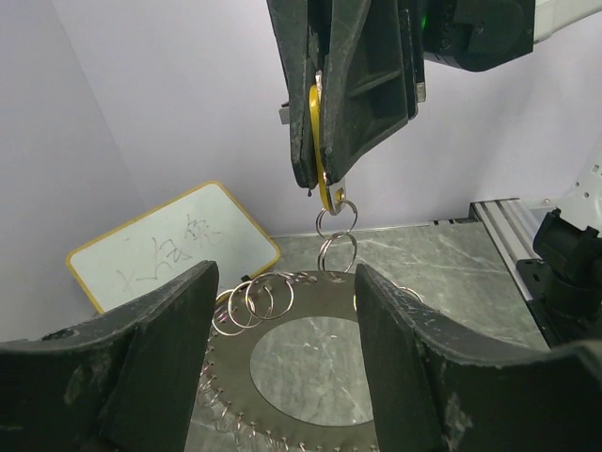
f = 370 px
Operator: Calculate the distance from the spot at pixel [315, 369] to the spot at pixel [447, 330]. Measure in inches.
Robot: The real-world distance between the spot at pixel [315, 369] and the spot at pixel [447, 330] is approximately 17.8in.
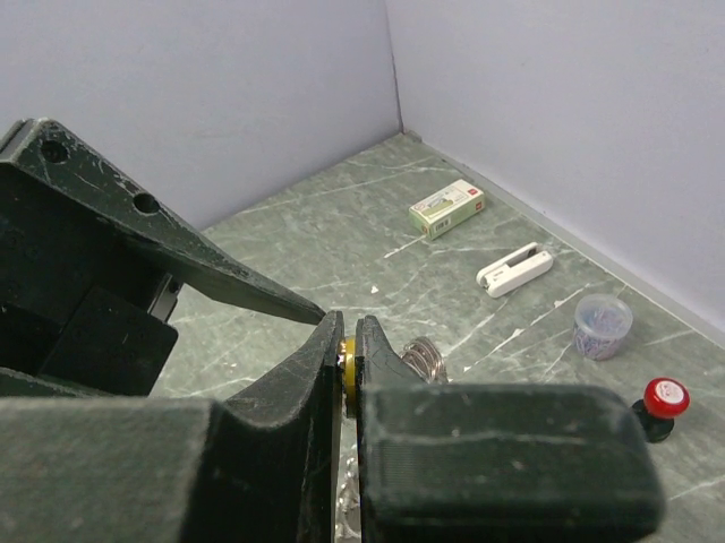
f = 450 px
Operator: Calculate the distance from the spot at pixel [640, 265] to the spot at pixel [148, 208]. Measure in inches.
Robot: The real-world distance between the spot at pixel [640, 265] and the spot at pixel [148, 208] is approximately 24.5in.
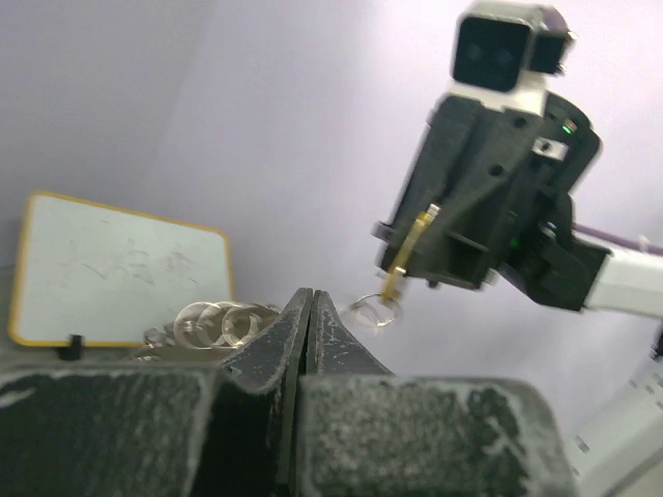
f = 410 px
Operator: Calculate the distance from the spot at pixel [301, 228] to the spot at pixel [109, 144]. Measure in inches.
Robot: The real-world distance between the spot at pixel [301, 228] and the spot at pixel [109, 144] is approximately 13.8in.
